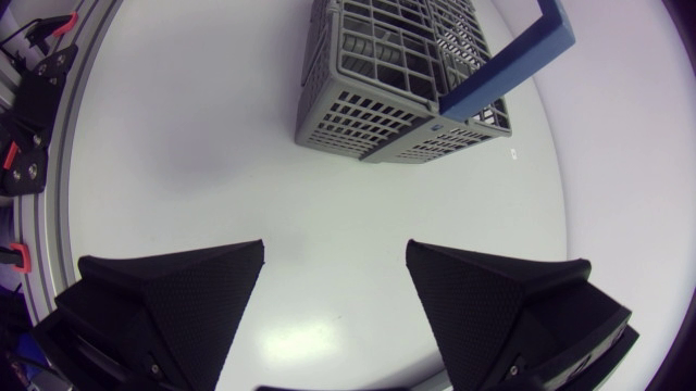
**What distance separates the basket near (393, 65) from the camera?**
~12.0cm.

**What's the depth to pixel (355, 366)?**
~20.2cm.

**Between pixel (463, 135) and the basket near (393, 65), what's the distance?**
~7.9cm.

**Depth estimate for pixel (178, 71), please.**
~19.2cm.

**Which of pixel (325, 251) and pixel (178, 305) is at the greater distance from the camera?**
Pixel (325, 251).

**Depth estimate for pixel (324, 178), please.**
~22.6cm.

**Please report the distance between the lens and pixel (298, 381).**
~18.1cm.

